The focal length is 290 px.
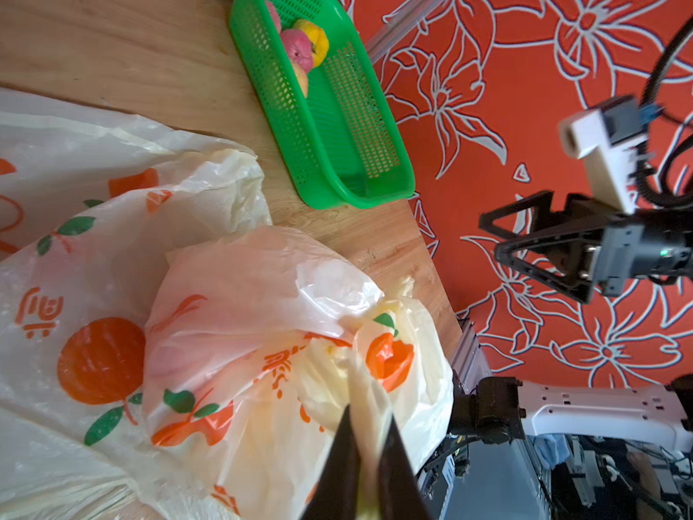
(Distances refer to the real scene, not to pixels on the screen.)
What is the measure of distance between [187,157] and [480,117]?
2.082 feet

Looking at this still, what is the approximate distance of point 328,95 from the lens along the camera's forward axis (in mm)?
589

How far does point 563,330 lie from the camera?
26.56 inches

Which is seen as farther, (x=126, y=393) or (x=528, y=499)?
(x=528, y=499)

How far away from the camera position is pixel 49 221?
0.787ft

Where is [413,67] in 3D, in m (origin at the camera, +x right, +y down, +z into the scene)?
(0.174, -0.464, 0.726)

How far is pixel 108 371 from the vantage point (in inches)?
8.85

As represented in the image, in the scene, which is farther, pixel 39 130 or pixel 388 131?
pixel 388 131

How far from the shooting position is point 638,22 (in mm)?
478

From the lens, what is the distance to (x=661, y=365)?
580 millimetres

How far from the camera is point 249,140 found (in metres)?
0.405

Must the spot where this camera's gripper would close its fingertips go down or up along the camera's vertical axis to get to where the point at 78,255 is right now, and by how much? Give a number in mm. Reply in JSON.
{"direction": "up", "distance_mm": 51}

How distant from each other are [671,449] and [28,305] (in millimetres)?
683

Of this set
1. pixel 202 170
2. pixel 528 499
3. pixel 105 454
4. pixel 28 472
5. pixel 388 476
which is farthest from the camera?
pixel 528 499

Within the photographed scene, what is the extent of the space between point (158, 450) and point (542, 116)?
0.796 meters

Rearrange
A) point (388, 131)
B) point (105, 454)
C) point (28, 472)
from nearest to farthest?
1. point (28, 472)
2. point (105, 454)
3. point (388, 131)

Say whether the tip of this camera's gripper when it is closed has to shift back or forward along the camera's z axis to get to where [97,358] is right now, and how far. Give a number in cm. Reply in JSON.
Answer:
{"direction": "forward", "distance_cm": 12.6}

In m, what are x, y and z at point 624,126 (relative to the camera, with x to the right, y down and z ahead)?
(0.224, -0.101, 0.215)

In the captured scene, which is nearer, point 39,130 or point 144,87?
point 39,130

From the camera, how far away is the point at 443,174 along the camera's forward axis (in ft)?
2.450

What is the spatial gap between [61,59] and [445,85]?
0.693 m

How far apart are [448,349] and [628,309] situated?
39.1cm

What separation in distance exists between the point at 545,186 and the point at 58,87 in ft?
2.576

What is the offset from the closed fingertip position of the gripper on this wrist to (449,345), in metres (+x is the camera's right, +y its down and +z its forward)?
(0.235, 0.136, 0.570)

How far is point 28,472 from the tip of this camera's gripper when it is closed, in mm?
225

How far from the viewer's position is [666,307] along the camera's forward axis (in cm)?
55.2

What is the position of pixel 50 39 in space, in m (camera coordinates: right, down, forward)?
(-0.261, -0.183, 0.272)
